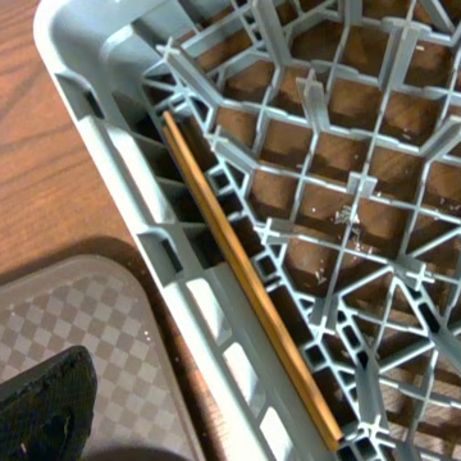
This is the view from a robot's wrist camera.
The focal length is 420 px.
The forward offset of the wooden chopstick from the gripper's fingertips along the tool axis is 175 millimetres.
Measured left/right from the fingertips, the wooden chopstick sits 45 millimetres left.
